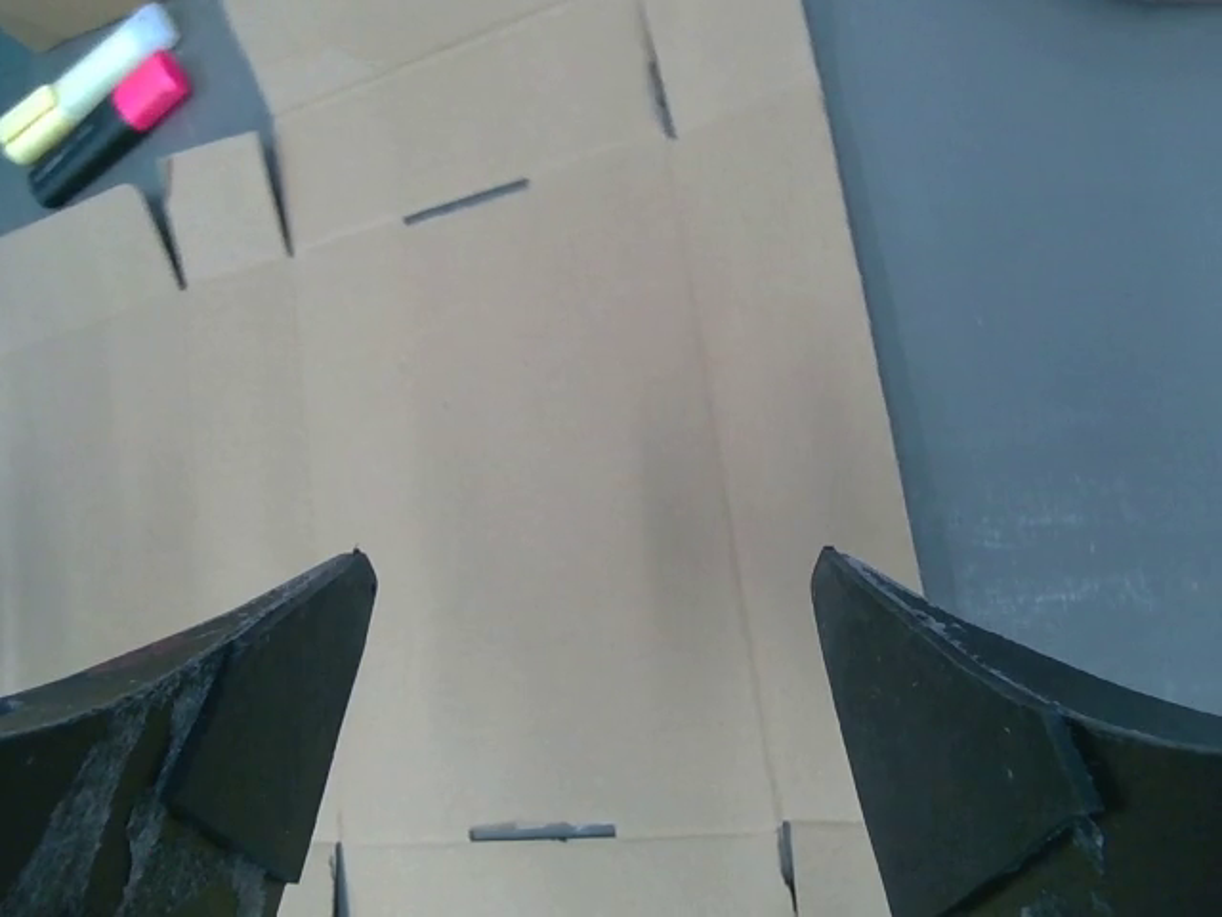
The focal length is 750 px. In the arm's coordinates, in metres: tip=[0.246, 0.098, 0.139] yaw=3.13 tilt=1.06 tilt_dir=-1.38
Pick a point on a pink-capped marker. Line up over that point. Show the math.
Pink-capped marker: at (155, 86)
Spot straight below the gripper: (717, 573)
Offset right in the picture ≈ -0.271 m
Offset up in the picture ≈ 0.239 m
Picture right, in the arm's axes = (cos(yaw), sin(yaw)) = (cos(3.13), sin(3.13)) = (-1.000, 0.012)
Picture up, in the arm's axes = (-sin(yaw), cos(yaw)) = (-0.012, -1.000)
Move = offset right · picture right + offset up · picture up = -0.271 · (-1.000, 0.012) + 0.239 · (-0.012, -1.000) = (0.268, -0.242) m
Target = tip + move = (0.246, 0.098) + (0.268, -0.242) = (0.514, -0.144) m
Length of the move = √(0.268² + (-0.242)²) = 0.361 m
Lined up before the move (within 0.02 m)? 0.361 ≥ 0.02, so no
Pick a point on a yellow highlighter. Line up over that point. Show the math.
Yellow highlighter: at (52, 109)
Spot straight below the gripper: (717, 573)
Offset right in the picture ≈ -0.342 m
Offset up in the picture ≈ 0.241 m
Picture right, in the arm's axes = (cos(yaw), sin(yaw)) = (cos(3.13), sin(3.13)) = (-1.000, 0.012)
Picture up, in the arm's axes = (-sin(yaw), cos(yaw)) = (-0.012, -1.000)
Move = offset right · picture right + offset up · picture up = -0.342 · (-1.000, 0.012) + 0.241 · (-0.012, -1.000) = (0.339, -0.245) m
Target = tip + move = (0.246, 0.098) + (0.339, -0.245) = (0.585, -0.147) m
Length of the move = √(0.339² + (-0.245)²) = 0.418 m
Lined up before the move (within 0.02 m)? 0.418 ≥ 0.02, so no
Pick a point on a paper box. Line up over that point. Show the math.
Paper box: at (548, 363)
Spot straight below the gripper: (717, 573)
Offset right in the picture ≈ -0.065 m
Offset up in the picture ≈ 0.082 m
Picture right, in the arm's axes = (cos(yaw), sin(yaw)) = (cos(3.13), sin(3.13)) = (-1.000, 0.012)
Picture up, in the arm's axes = (-sin(yaw), cos(yaw)) = (-0.012, -1.000)
Move = offset right · picture right + offset up · picture up = -0.065 · (-1.000, 0.012) + 0.082 · (-0.012, -1.000) = (0.064, -0.083) m
Target = tip + move = (0.246, 0.098) + (0.064, -0.083) = (0.310, 0.015) m
Length of the move = √(0.064² + (-0.083)²) = 0.105 m
Lined up before the move (within 0.02 m)? 0.105 ≥ 0.02, so no
